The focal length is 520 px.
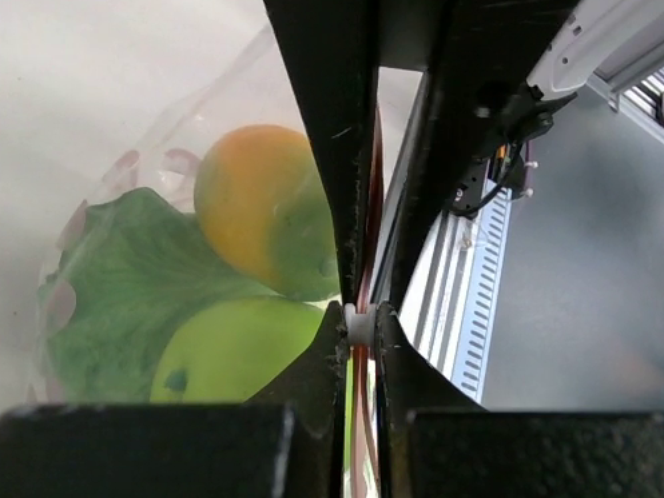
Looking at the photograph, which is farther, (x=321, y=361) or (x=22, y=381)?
(x=22, y=381)

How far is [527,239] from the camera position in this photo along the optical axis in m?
0.606

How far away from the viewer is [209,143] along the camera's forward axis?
0.470 m

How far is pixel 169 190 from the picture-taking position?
1.437ft

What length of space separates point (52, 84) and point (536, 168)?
0.539 metres

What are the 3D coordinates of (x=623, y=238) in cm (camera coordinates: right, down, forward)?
(40.4, -1.5, 69.4)

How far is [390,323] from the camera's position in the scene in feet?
0.405

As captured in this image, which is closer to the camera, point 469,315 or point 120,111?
point 120,111

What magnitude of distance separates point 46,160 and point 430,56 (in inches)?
14.80

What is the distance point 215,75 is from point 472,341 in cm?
35.9

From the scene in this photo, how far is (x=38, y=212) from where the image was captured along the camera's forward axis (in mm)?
391

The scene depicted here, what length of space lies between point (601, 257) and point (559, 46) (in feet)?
1.100

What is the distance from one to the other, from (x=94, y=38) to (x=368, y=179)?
41.6 centimetres

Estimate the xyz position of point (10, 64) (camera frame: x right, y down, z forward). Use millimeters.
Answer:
(-248, -142, 418)

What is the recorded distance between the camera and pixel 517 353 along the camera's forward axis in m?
0.541

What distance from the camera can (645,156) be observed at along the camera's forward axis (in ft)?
2.608

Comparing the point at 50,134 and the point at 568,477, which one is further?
the point at 50,134

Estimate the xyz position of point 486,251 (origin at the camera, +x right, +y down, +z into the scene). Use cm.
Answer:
(17.2, 0.3, 56.9)

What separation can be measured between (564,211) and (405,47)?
612 mm

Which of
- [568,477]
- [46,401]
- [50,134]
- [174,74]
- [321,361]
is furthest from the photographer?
[174,74]

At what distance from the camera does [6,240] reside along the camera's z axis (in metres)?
0.376

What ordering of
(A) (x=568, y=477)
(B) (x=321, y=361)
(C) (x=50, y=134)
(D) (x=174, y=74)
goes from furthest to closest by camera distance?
(D) (x=174, y=74), (C) (x=50, y=134), (B) (x=321, y=361), (A) (x=568, y=477)

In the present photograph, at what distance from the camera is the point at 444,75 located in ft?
0.354
